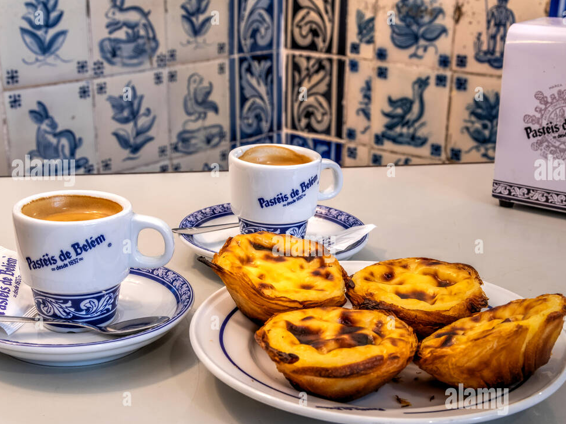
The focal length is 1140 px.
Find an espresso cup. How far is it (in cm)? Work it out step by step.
Location: (81, 251)
Edges: (20, 266), (169, 231)
Span in pixels = sqrt((169 - 20)^2 + (266 - 231)^2) = 153 px
Actual span: about 7.8 cm
Distance from the camera = focal length * actual span / span in pixels = 1140 * 7.8 / 153 = 58.1 cm
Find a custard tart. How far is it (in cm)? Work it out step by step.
Location: (337, 349)
Edges: (257, 341), (413, 353)
Span in pixels = sqrt((413 - 257)^2 + (353 - 341)^2) = 156 px
Actual span: about 7.2 cm
Distance from the camera = focal length * actual span / span in pixels = 1140 * 7.2 / 156 = 52.6 cm
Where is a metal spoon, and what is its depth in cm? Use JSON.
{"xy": [102, 331], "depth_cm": 57.2}
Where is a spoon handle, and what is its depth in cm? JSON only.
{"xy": [17, 318], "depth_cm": 57.4}
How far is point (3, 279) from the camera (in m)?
0.618
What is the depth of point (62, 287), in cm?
57.5
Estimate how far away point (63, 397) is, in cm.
54.9
